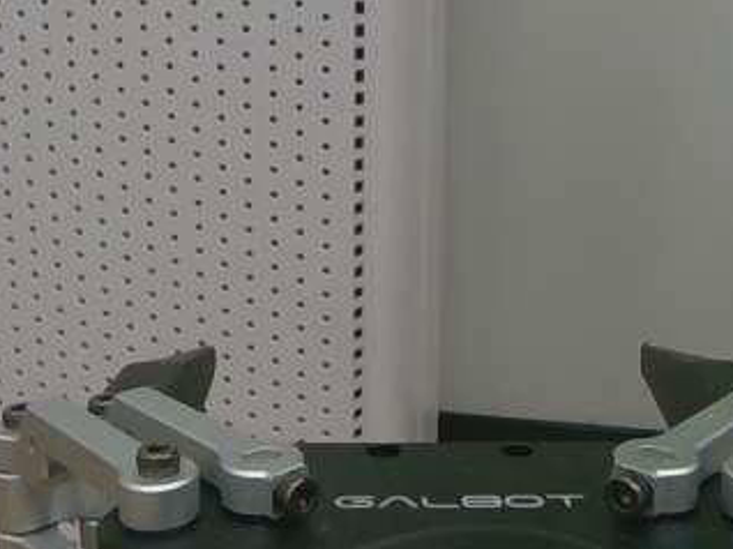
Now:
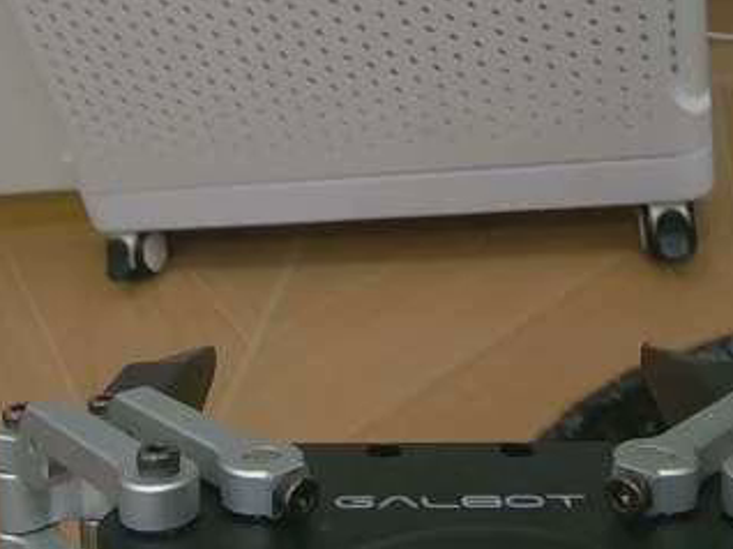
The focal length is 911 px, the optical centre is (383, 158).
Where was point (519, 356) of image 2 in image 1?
out of view
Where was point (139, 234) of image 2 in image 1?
out of view
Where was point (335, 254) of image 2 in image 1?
out of view
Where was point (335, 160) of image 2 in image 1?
out of view
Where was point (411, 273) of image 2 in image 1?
out of view
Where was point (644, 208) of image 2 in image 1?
out of view
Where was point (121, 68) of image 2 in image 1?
out of view
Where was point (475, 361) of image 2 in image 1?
out of view
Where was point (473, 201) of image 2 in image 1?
out of view
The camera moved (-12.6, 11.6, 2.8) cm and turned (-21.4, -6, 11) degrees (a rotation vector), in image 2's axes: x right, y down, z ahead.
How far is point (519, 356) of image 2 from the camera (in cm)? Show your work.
Match in image 1: out of view, so can't triangulate
Depth ≈ 69.7 cm
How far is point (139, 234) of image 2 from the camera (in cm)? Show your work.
Match in image 1: out of view, so can't triangulate
Depth ≈ 85.9 cm
